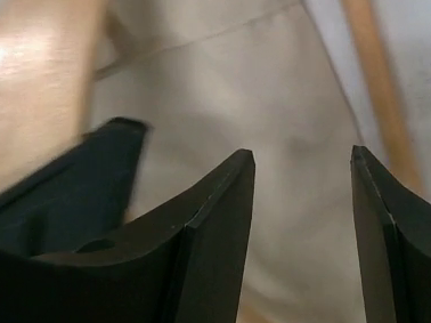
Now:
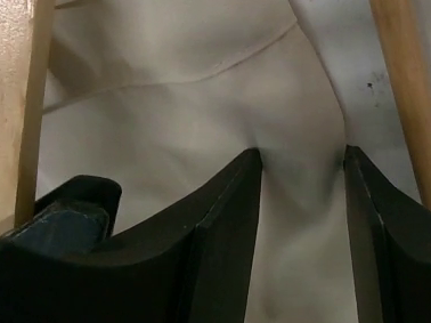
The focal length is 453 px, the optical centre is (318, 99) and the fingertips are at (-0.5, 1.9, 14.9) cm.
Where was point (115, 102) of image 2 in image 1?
[155, 66]
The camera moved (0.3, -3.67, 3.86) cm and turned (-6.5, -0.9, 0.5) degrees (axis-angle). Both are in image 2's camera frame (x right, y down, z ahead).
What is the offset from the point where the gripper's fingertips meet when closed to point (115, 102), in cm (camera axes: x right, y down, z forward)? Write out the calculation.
Match in image 1: (155, 66)
Lens distortion: small
Without the rotation = (155, 66) rotated by (6.5, 0.9, -0.5) degrees = (160, 15)
Parallax in y = 15 - 102 = -87 px
Pixels from centre = 15 - 99 = -84 px
Depth = (focal length * move down - pixels from centre * move ahead) / parallax = (453 * (-3.67) - (-84) * 3.86) / (-87) = (-1662.51 - (-324.24)) / (-87) = -1338.27 / (-87) = 15.4 cm
Right of the camera = (x - centre x) * depth / focal length = (115 - 318) * 15.4 / 453 = -6.9 cm
Down from the camera = (y - centre y) * depth / focal length = (102 - 99) * 15.4 / 453 = 0.1 cm
Offset = (right, down, depth) - fingertips = (-6.9, 0.1, 15.4) - (-0.5, 1.9, 14.9) = (-6.4, -1.8, 0.5) cm
If I closed now, would that point be between the fingertips? no
